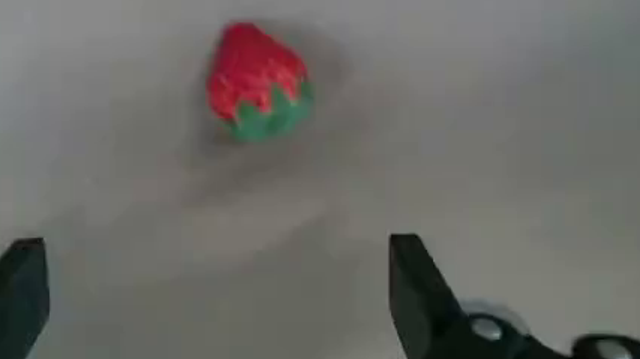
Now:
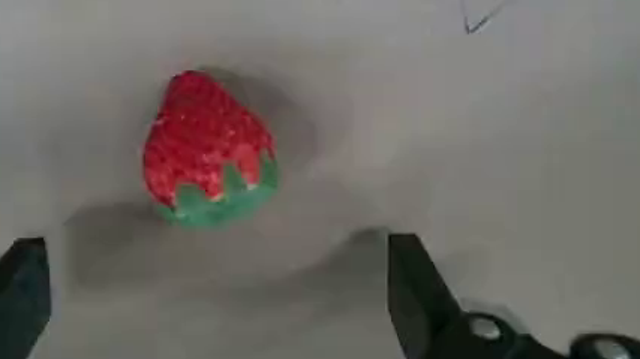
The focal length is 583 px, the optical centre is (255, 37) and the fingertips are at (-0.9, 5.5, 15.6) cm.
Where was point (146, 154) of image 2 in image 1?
[210, 84]
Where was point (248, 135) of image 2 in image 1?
[287, 64]
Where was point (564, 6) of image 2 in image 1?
out of view
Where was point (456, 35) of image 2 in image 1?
out of view
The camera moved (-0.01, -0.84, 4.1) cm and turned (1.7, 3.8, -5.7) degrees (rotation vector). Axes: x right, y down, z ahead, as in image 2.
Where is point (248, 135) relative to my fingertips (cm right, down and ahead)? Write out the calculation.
Match in image 1: (287, 64)
Lens distortion: small
Corrected for the turn = (287, 64) rotated by (-1.7, -3.8, 5.7) degrees = (245, 82)
Shift in y = 82 − 135 = -53 px
Pixels from centre = 82 − 37 = 45 px
Depth = (focal length × move down − pixels from centre × move ahead) / shift = (583 × (-0.84) − 45 × 4.1) / (-53) = (-489.72 − 184.5) / (-53) = -674.22 / (-53) = 12.7 cm
Right of the camera = (x − centre x) × depth / focal length = (248 − 255) × 12.7 / 583 = -0.2 cm
Down from the camera = (y − centre y) × depth / focal length = (135 − 37) × 12.7 / 583 = 2.1 cm
Offset = (right, down, depth) − fingertips = (-0.2, 2.1, 12.7) − (-0.9, 5.5, 15.6) = (0.7, -3.4, -2.9) cm
Between the fingers? no
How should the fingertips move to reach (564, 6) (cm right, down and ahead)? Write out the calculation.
Match in image 1: out of view, so can't triangulate
Estimated depth ≈ 14.9 cm
Right of the camera = (x − centre x) × depth / focal length = (564 − 255) × 14.9 / 583 = 7.9 cm
Down from the camera = (y − centre y) × depth / focal length = (6 − 37) × 14.9 / 583 = -0.8 cm
Offset = (right, down, depth) − fingertips = (7.9, -0.8, 14.9) − (-0.9, 5.5, 15.6) = (8.8, -6.3, -0.7) cm
Between the fingers? no
